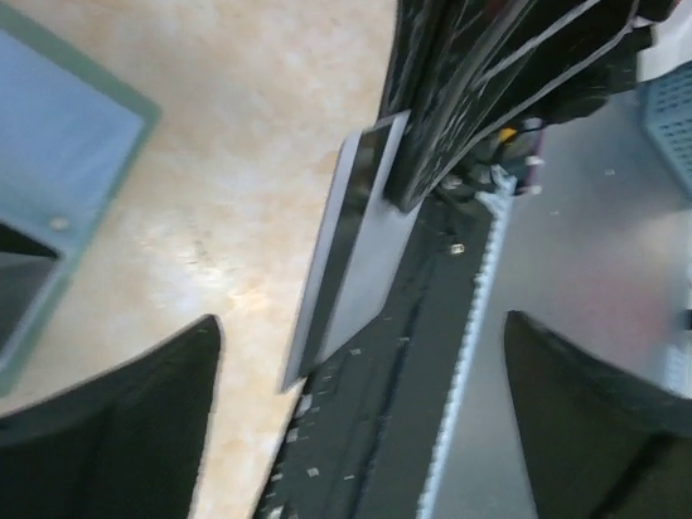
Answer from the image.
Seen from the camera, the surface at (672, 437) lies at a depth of 7 cm.
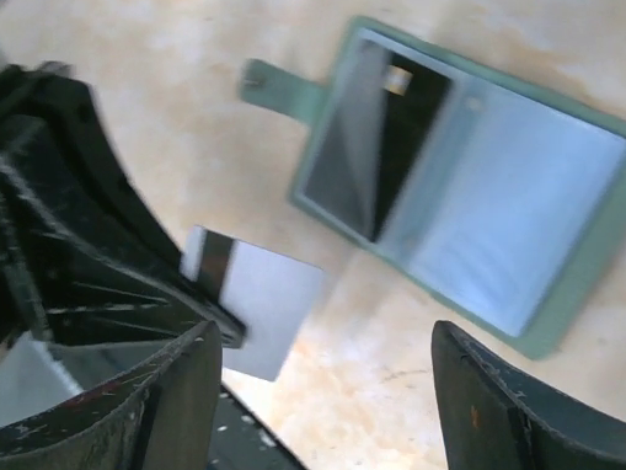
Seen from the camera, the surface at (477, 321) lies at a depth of 24 cm.
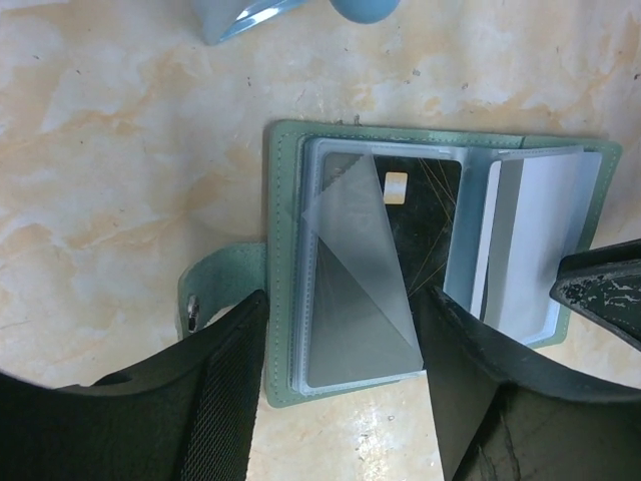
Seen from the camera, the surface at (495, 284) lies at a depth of 18 cm.
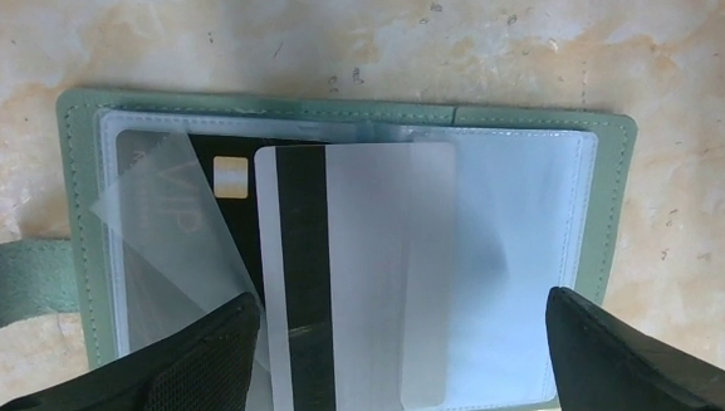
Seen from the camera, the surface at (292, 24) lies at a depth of 15 cm.
